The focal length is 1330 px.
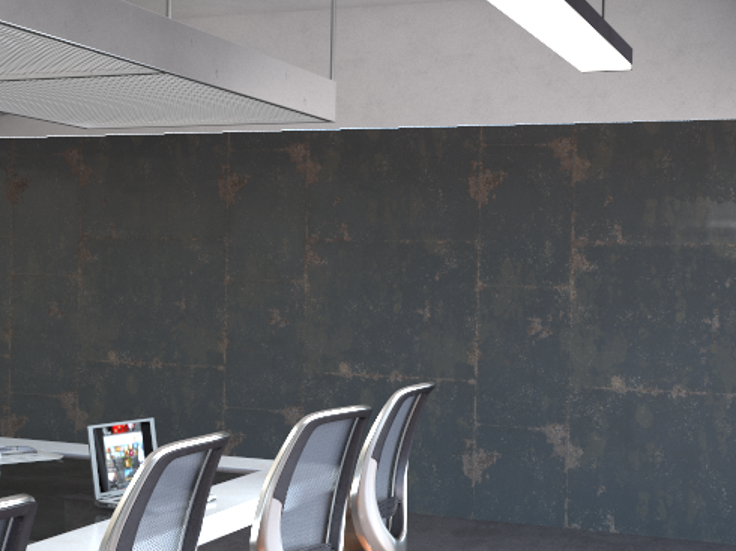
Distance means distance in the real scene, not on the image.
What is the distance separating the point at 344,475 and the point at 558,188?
442cm

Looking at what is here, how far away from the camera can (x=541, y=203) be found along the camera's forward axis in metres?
8.54

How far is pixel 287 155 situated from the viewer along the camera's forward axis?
9118mm

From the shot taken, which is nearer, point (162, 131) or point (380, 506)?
point (380, 506)

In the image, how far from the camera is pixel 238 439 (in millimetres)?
9238

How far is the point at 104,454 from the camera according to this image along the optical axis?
4.65 meters

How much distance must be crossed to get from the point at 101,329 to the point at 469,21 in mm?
3420

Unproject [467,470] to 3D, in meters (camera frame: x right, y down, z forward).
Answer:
(0.64, 1.27, 8.69)

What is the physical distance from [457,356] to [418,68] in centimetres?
191

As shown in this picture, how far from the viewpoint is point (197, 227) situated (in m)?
9.35

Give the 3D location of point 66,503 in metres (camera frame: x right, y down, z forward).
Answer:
(-1.06, 0.81, 4.64)

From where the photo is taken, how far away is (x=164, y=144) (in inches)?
372

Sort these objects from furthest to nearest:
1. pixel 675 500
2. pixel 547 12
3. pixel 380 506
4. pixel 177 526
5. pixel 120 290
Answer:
1. pixel 120 290
2. pixel 675 500
3. pixel 380 506
4. pixel 547 12
5. pixel 177 526

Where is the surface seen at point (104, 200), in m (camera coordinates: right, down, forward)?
(-1.92, -0.55, 9.60)

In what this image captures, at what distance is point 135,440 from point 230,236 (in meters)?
4.53

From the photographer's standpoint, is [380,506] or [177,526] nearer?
[177,526]

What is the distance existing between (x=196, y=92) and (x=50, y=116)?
1.26 metres

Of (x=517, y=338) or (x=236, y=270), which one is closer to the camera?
(x=517, y=338)

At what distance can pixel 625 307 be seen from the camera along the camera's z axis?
836 centimetres

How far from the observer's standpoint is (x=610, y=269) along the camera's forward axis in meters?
8.39

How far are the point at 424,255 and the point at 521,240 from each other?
65 cm

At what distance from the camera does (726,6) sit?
817 cm

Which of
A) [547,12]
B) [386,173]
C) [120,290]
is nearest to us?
[547,12]
